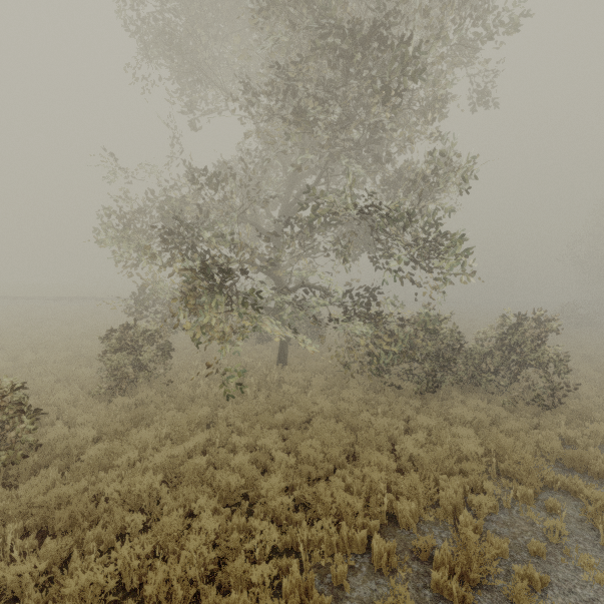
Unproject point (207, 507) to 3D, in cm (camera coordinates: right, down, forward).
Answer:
(-175, 380, 601)

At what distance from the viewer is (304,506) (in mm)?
6656

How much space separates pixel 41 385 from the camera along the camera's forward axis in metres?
10.7

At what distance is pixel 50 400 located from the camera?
30.8ft

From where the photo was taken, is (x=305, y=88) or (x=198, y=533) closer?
(x=198, y=533)

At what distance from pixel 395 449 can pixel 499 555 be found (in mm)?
3620

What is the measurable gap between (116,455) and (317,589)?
17.0 ft

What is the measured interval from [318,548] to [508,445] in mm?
5841

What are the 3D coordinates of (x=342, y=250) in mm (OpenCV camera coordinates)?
(1151, -1474, 9209)

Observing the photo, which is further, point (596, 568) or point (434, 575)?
point (596, 568)

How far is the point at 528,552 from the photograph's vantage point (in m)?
5.61

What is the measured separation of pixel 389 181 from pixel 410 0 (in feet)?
16.9

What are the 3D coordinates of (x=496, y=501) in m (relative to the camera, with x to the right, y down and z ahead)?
(4.13, 4.23, 6.88)

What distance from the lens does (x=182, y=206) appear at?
14.0 metres

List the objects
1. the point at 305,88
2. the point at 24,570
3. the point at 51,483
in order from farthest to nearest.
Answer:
the point at 305,88
the point at 51,483
the point at 24,570

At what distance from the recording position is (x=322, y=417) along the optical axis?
10.4m

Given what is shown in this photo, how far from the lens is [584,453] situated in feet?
26.0

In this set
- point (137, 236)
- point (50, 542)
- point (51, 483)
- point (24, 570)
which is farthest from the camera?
point (137, 236)

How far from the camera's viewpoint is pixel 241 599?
13.9 ft

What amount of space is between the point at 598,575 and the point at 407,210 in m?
7.30

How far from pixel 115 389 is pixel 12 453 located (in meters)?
4.61

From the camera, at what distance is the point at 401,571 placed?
5.04m
